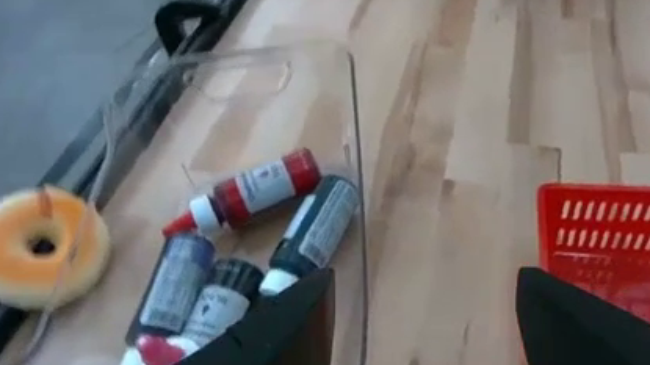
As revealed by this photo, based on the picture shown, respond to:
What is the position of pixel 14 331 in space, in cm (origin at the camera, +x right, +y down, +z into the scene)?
(-20.9, 10.1, 36.5)

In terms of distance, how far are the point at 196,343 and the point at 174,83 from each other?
1.035 feet

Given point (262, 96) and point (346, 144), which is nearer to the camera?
point (346, 144)

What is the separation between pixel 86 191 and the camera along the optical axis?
1.404ft

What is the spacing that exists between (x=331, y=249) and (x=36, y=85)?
7.623ft

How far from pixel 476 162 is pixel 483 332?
14.4 centimetres

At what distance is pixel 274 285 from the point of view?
0.31 meters

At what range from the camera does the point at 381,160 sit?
16.22 inches

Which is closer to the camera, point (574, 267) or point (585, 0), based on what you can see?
point (574, 267)

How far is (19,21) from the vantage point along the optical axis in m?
2.66

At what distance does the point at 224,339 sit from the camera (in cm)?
7.3

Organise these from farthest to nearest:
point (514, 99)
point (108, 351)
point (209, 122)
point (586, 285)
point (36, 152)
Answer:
point (36, 152) > point (209, 122) > point (514, 99) > point (108, 351) > point (586, 285)

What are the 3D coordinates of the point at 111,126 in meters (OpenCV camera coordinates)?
(-0.190, -0.051, 0.483)

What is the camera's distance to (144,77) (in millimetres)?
528

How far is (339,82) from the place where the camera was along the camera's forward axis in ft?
1.60

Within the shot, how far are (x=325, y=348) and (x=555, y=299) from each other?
0.137 feet

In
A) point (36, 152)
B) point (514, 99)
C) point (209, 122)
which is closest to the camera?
point (514, 99)

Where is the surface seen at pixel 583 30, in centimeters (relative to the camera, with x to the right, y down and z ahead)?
(25.3, -14.9, 47.3)

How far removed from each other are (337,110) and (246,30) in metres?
0.18

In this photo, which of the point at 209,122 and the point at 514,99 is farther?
the point at 209,122

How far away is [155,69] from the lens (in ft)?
1.77

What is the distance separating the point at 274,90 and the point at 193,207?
172 millimetres

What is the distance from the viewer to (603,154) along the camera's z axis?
1.219ft
